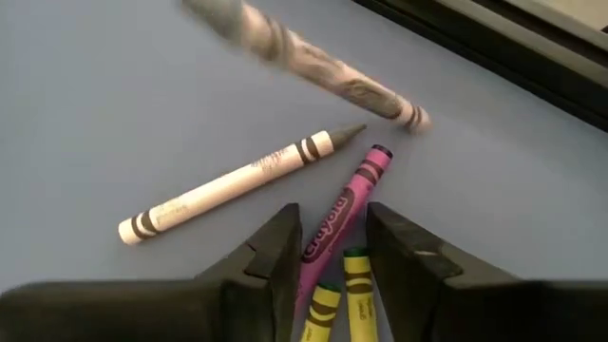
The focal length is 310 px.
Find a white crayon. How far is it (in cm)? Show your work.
Pixel: (157, 219)
Edges: (120, 237), (364, 125)
Size in pixels = sqrt((364 - 120)**2 + (237 - 125)**2) = 268 px
True size ~ 9.2 cm
Depth = focal length * true size / size in pixels = 310 * 9.2 / 268 = 10.6 cm
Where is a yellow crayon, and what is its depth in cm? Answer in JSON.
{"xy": [326, 295], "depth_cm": 9.8}
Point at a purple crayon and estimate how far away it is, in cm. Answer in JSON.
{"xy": [351, 200], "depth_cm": 10.5}
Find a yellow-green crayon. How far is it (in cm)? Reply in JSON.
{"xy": [357, 267], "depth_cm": 10.1}
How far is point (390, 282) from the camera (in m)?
0.085
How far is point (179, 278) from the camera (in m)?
0.103
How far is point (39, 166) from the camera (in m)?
0.110
